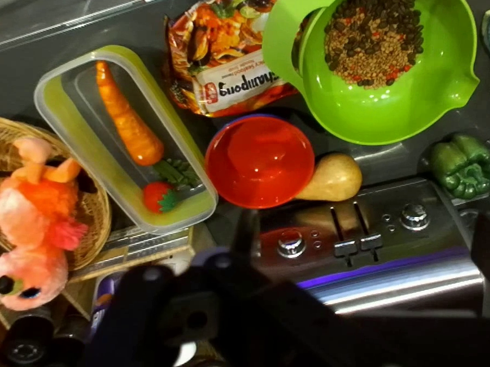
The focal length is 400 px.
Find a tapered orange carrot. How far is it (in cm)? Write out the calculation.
Location: (143, 144)
Opposite edges: (96, 76), (155, 162)
Apparent span = √((155 - 96)² + (162 - 76)²) = 104 px
Actual span ≈ 11.6 cm
Distance from the camera = focal length · actual span / apparent span = 400 · 11.6 / 104 = 44.6 cm
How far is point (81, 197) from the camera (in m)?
0.541
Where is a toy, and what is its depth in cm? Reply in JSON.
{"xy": [41, 228], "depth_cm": 46.9}
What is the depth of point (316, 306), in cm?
9.0
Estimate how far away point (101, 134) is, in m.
0.499
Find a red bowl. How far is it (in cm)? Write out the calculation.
Location: (259, 157)
Opposite edges: (211, 181), (309, 141)
Apparent span = √((309 - 211)² + (181 - 141)²) = 106 px
Actual span ≈ 13.5 cm
Distance from the camera = focal length · actual span / apparent span = 400 · 13.5 / 106 = 50.9 cm
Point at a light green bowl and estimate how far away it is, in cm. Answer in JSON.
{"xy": [373, 117], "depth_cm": 50.5}
